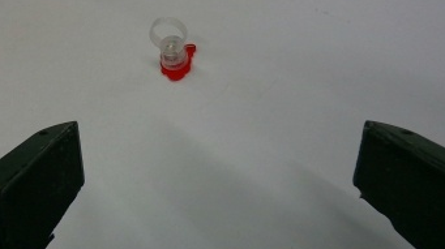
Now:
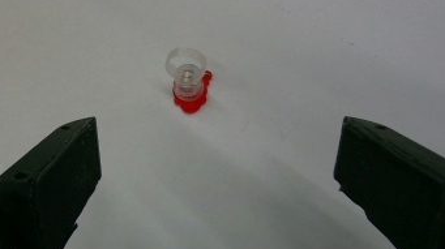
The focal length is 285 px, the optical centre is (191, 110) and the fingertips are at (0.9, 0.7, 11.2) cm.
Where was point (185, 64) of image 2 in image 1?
[169, 36]
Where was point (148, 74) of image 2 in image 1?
[138, 51]
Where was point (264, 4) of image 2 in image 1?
out of view
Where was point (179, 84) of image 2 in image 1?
[164, 53]
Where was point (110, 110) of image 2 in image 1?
[103, 83]
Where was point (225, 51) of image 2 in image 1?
[208, 27]
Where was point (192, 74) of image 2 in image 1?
[175, 44]
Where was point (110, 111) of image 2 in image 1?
[103, 84]
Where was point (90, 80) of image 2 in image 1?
[86, 60]
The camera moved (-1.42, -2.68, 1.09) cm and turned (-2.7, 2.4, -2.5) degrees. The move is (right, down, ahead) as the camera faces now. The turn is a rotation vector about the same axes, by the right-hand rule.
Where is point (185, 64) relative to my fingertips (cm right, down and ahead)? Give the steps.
Same point in image 1: (169, 36)
Lens distortion: small
With the camera's turn undone = (169, 36) rotated by (2.7, -2.4, 2.5) degrees = (160, 20)
Parallax in y = 20 - 64 = -44 px
Pixels from centre = 20 - 110 = -90 px
Depth = (focal length · move down - pixels from centre · move ahead) / parallax = (285 · (-2.68) - (-90) · 1.09) / (-44) = (-763.8 - (-98.1)) / (-44) = -665.7 / (-44) = 15.1 cm
Right of the camera = (x - centre x) · depth / focal length = (185 - 191) · 15.1 / 285 = -0.3 cm
Down from the camera = (y - centre y) · depth / focal length = (64 - 110) · 15.1 / 285 = -2.4 cm
From the fingertips = (right, down, depth) - fingertips = (-0.3, -2.4, 15.1) - (0.9, 0.7, 11.2) = (-1.2, -3.1, 3.9) cm
Is that point where the fingertips would close? no
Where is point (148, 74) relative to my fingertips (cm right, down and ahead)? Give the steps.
Same point in image 1: (138, 51)
Lens distortion: small
With the camera's turn undone = (138, 51) rotated by (2.7, -2.4, 2.5) degrees = (128, 34)
Parallax in y = 34 - 74 = -40 px
Pixels from centre = 34 - 110 = -76 px
Depth = (focal length · move down - pixels from centre · move ahead) / parallax = (285 · (-2.68) - (-76) · 1.09) / (-40) = (-763.8 - (-82.84)) / (-40) = -680.96 / (-40) = 17.0 cm
Right of the camera = (x - centre x) · depth / focal length = (148 - 191) · 17.0 / 285 = -2.6 cm
Down from the camera = (y - centre y) · depth / focal length = (74 - 110) · 17.0 / 285 = -2.1 cm
From the fingertips = (right, down, depth) - fingertips = (-2.6, -2.1, 17.0) - (0.9, 0.7, 11.2) = (-3.5, -2.8, 5.8) cm
Is that point where the fingertips would close? no
